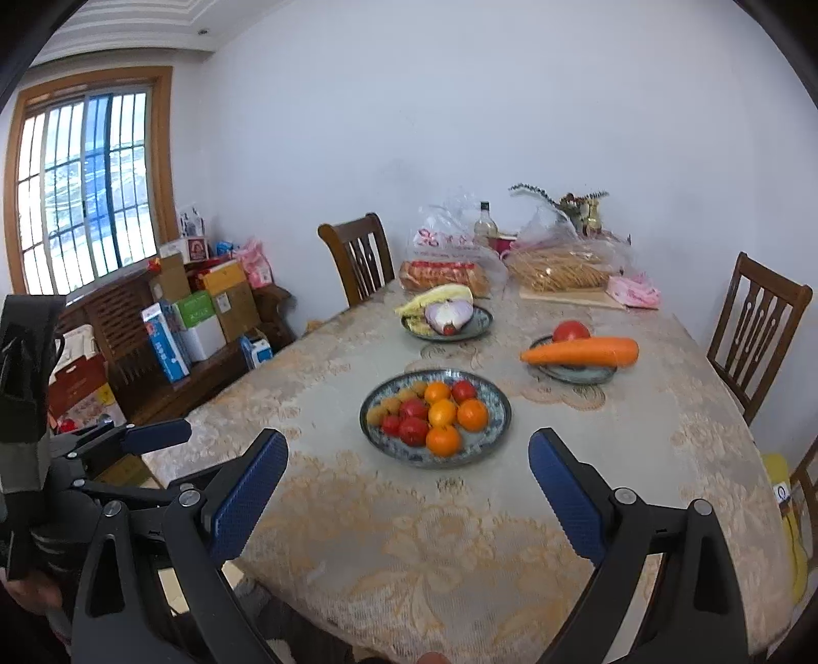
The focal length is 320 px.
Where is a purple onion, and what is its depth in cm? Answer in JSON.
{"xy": [450, 314], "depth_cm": 54.1}
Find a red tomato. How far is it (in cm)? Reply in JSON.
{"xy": [571, 331], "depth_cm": 43.9}
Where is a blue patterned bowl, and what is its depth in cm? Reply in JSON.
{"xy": [491, 434], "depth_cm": 32.2}
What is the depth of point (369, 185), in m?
1.356
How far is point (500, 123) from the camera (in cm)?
101.9
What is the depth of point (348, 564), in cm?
20.7
